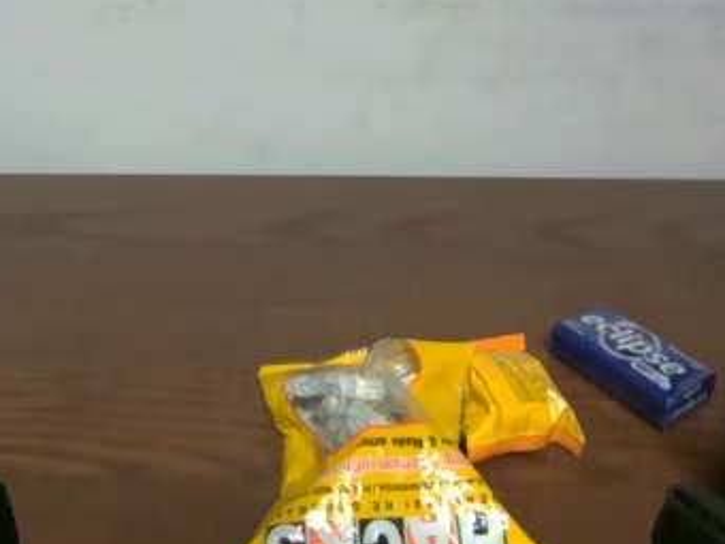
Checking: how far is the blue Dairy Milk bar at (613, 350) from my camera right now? 14.1 in
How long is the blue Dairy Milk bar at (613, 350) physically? 3.1 in
